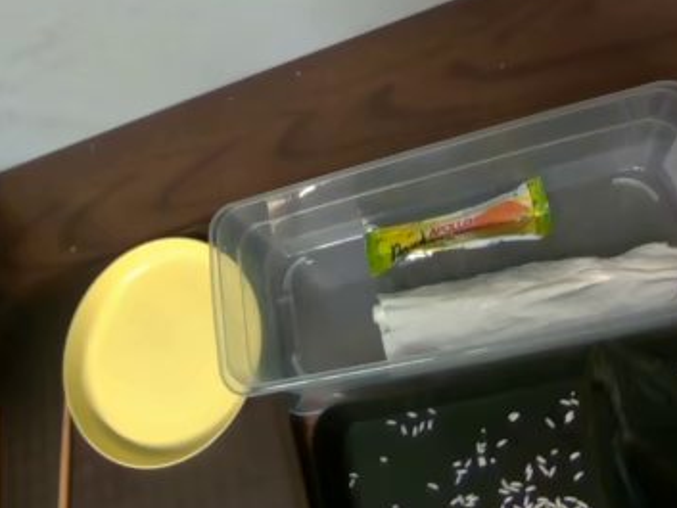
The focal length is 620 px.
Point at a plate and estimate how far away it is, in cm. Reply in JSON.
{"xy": [154, 407], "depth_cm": 51.4}
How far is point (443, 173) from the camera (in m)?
0.452
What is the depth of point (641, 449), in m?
0.077
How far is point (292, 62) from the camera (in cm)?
61.5
